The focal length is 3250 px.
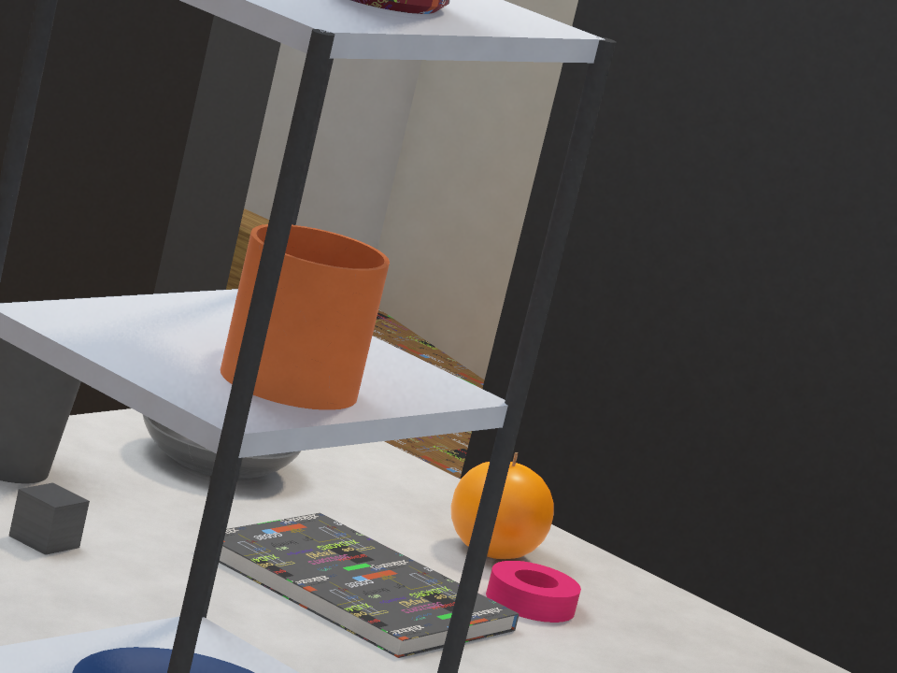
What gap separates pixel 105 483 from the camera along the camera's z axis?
7.640 feet

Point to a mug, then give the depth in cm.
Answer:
[312,319], 179.0 cm

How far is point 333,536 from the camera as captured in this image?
229.5 centimetres

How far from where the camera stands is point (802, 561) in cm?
267.2

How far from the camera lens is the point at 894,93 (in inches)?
101.93

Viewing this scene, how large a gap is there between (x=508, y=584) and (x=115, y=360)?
1.755 feet

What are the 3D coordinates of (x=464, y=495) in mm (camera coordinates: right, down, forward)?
(12, 115, 2347)

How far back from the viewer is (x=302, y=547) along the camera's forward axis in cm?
225.7

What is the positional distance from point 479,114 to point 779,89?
3.497 meters

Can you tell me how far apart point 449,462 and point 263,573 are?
11.007 ft

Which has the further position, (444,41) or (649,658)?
(649,658)

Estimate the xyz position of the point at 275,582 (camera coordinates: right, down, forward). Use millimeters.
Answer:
(-117, 167, 2200)

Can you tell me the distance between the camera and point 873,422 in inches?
103.18

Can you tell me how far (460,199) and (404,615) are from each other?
403.3 centimetres

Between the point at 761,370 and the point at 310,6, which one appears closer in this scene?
the point at 310,6

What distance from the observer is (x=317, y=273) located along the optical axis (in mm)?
1783

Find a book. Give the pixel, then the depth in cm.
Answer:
(357, 583), 221.3 cm

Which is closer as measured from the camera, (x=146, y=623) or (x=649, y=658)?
(x=146, y=623)

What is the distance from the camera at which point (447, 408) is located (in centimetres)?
186.9
